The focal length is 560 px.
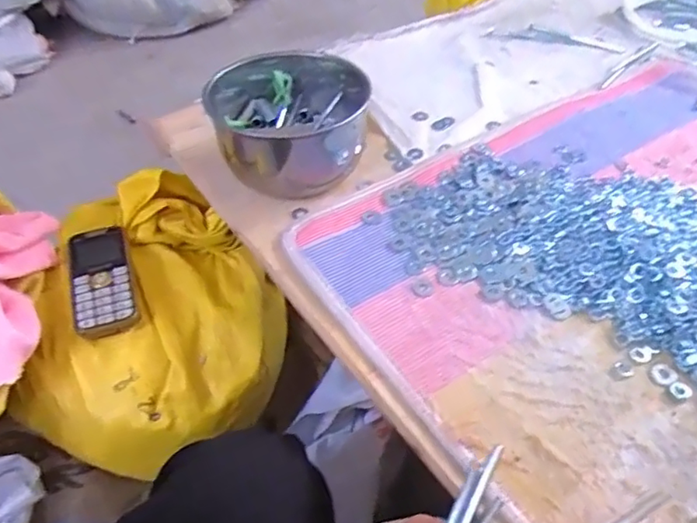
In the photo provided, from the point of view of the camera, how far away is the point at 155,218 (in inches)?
24.09

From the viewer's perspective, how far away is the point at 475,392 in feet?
1.37

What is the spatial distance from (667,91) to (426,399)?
584 mm

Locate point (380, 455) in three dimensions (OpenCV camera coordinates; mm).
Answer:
(37, 223, 643)

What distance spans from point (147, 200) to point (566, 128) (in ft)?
1.62

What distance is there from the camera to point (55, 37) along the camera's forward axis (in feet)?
5.28

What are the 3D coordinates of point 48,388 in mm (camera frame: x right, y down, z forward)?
(-279, 119, 538)

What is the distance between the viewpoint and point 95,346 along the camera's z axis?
1.760 ft

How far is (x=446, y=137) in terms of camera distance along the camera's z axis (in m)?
0.66

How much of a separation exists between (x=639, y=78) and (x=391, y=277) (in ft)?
1.71

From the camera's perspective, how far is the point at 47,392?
0.54 metres

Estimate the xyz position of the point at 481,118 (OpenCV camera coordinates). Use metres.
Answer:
(0.163, -0.175, 0.677)

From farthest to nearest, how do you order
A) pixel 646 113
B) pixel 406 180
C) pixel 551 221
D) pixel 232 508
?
pixel 646 113 > pixel 406 180 > pixel 551 221 > pixel 232 508

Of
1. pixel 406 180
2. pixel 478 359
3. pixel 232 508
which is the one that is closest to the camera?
pixel 232 508

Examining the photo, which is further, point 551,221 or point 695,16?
point 695,16

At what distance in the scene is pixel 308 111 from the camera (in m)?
0.62

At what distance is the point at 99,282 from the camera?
1.814ft

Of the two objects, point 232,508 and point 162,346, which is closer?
point 232,508

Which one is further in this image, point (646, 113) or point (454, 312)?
point (646, 113)

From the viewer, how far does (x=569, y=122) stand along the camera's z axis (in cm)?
68.0

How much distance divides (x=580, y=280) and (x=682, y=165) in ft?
0.83

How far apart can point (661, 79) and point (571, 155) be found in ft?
0.81

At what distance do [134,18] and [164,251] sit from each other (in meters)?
1.35
